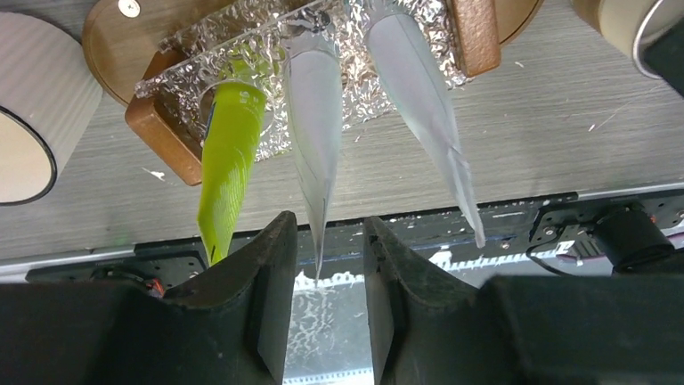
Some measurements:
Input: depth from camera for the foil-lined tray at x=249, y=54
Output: 19 centimeters
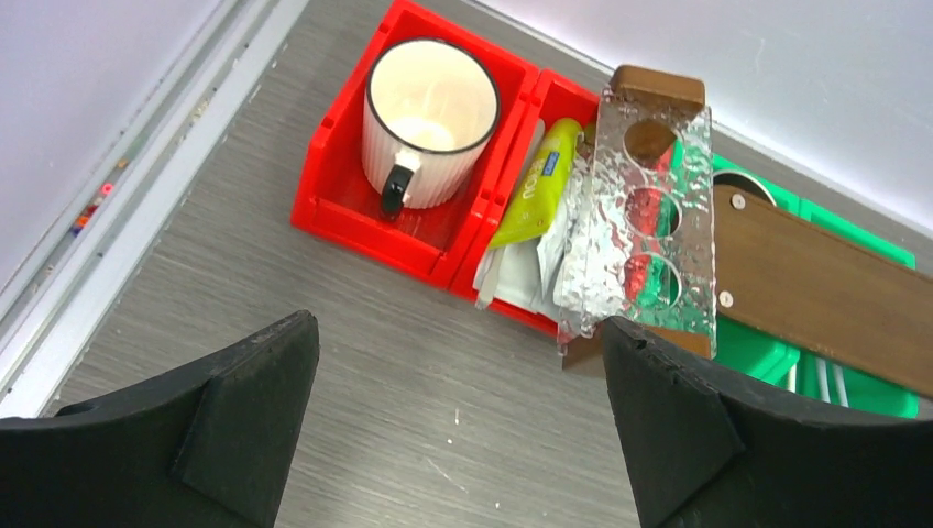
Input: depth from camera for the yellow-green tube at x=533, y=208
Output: 31 centimeters
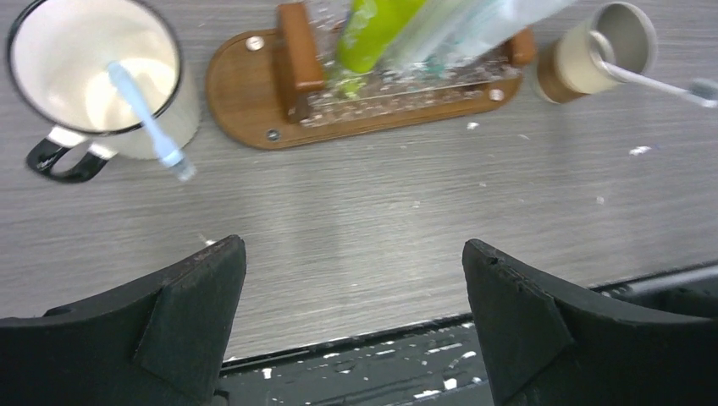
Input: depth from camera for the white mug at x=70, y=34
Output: 22 centimeters
